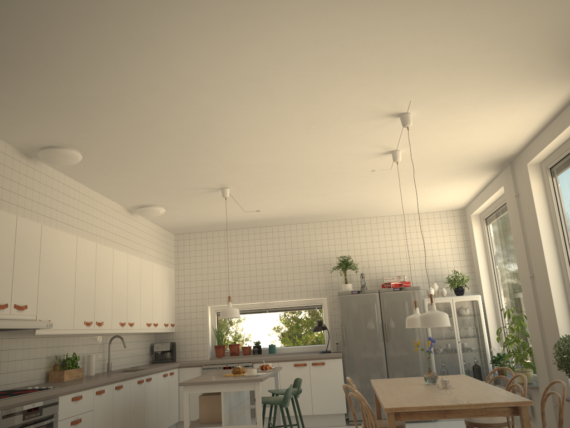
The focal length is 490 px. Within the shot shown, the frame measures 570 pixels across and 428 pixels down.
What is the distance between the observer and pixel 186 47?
2870 mm

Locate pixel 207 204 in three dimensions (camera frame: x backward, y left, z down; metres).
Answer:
(-6.29, 0.98, -0.08)

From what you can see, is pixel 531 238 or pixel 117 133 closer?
pixel 117 133

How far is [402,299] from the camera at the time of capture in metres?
6.81

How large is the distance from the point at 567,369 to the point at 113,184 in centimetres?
464

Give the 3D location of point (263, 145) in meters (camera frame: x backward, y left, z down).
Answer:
(-4.45, 0.20, -0.58)

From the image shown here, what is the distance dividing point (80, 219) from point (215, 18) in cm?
322

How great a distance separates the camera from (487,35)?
9.68ft

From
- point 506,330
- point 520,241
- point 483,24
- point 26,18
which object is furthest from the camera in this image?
point 506,330

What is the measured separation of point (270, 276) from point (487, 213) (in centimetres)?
329

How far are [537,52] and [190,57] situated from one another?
221 centimetres

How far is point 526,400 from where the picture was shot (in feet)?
9.95

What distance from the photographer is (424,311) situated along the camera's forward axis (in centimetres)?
682

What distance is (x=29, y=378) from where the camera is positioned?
4.56 m

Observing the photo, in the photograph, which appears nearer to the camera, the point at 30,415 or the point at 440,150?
the point at 30,415

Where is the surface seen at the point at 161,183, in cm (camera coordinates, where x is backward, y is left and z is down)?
(-534, 133, -29)

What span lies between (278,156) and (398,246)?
11.3ft

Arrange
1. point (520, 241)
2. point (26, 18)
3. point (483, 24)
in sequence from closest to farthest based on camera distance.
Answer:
1. point (26, 18)
2. point (483, 24)
3. point (520, 241)

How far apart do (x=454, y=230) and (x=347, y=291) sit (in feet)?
6.40

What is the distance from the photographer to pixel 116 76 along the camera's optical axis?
3138mm

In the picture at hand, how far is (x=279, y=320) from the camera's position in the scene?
7.64 meters

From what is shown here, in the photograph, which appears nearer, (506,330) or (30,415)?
(30,415)

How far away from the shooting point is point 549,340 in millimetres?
4842
